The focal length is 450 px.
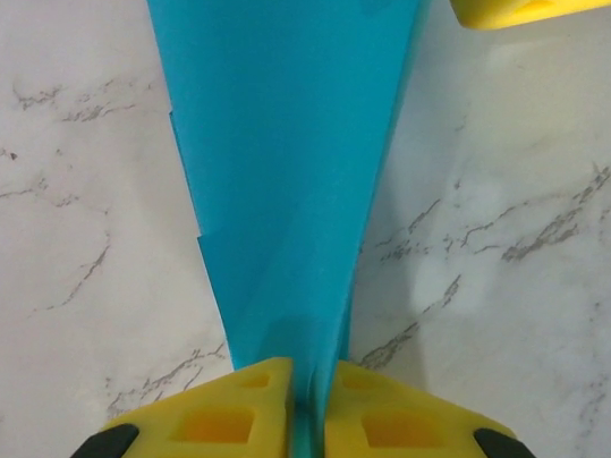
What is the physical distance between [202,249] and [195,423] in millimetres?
50

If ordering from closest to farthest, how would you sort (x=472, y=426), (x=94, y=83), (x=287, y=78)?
(x=472, y=426)
(x=287, y=78)
(x=94, y=83)

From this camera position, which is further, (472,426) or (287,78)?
(287,78)

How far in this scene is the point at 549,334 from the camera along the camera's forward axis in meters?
0.088

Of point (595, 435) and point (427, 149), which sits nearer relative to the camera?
point (595, 435)

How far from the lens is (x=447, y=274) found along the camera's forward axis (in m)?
0.096

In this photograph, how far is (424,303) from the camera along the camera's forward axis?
0.312 feet

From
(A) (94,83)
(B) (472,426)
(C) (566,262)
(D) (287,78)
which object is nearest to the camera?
(B) (472,426)

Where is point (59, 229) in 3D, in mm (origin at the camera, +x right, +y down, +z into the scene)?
(-68, 0, 122)

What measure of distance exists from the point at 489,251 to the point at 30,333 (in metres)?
0.116

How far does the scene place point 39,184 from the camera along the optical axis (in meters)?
0.129

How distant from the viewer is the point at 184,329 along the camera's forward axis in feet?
0.346

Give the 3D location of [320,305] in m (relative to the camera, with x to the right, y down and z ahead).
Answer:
(0.003, 0.017, 0.098)

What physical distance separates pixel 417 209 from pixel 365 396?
0.152ft

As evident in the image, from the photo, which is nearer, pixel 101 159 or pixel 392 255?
pixel 392 255

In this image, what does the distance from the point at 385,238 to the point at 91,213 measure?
0.080 metres

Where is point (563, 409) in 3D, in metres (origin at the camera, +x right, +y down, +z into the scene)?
(0.050, 0.035, 0.084)

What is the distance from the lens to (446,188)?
102 millimetres

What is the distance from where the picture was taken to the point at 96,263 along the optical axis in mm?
116

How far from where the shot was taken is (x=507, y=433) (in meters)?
0.062

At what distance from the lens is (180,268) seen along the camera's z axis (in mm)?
110

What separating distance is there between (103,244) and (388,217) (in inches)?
2.94

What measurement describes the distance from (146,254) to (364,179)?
5.8 cm
